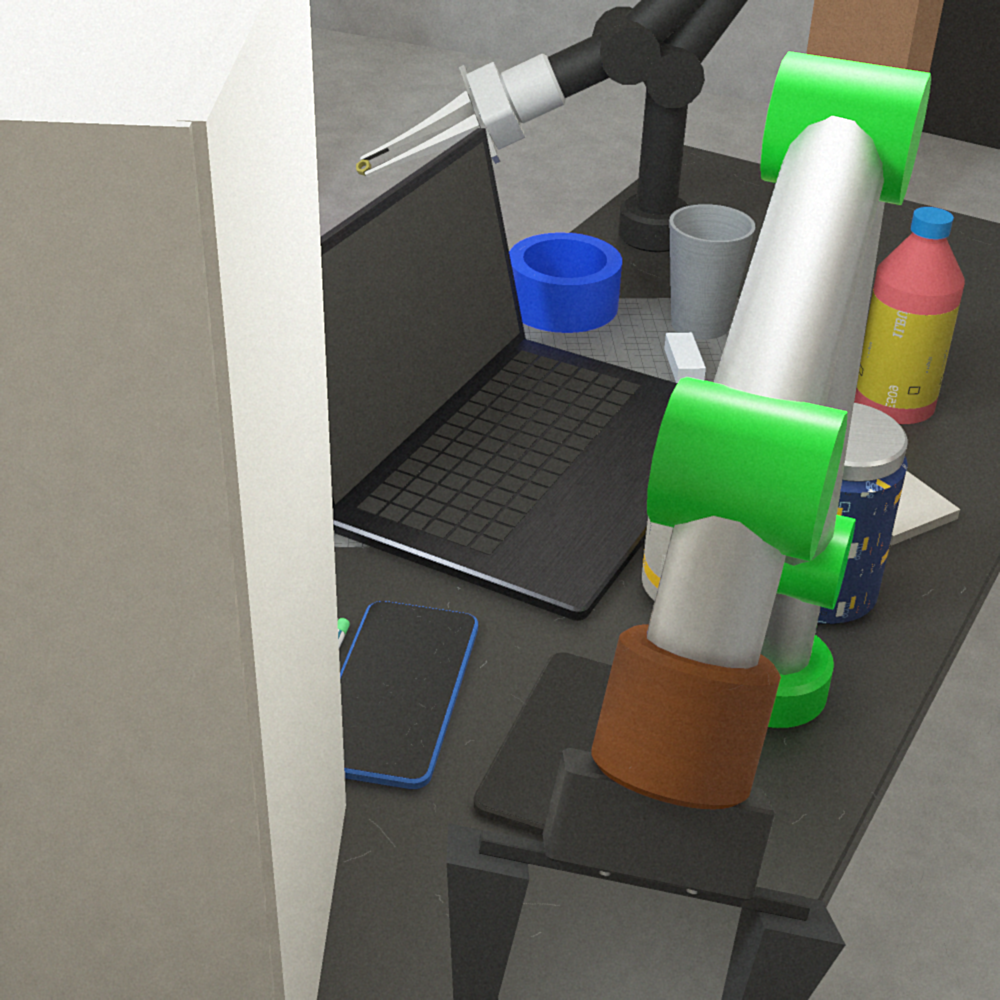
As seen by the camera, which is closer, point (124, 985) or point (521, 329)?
point (124, 985)

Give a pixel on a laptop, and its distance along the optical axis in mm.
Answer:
(474,403), 1233 mm

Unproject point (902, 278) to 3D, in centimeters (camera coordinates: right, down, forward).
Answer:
(31.4, -17.3, 118.6)

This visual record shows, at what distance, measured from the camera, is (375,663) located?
987mm

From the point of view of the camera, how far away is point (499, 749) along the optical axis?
3.049 ft

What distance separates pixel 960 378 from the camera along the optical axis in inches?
51.71

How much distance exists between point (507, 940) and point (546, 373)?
75.7 cm

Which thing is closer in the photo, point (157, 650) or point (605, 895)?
point (157, 650)

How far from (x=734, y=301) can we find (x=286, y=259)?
0.815 m

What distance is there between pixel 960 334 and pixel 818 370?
87.1 centimetres

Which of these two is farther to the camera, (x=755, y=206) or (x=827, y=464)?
(x=755, y=206)

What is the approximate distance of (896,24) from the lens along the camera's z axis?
9.797 ft

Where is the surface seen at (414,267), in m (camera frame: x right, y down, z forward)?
(-0.065, -0.178, 1.163)

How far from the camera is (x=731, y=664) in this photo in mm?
548

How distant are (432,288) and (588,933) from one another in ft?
1.798

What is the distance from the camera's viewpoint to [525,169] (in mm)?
3580

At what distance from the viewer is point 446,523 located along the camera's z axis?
110.4 centimetres

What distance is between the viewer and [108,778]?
58.5cm

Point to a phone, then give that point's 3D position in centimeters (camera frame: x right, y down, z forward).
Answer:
(402, 691), at (-6.2, 12.2, 96.6)
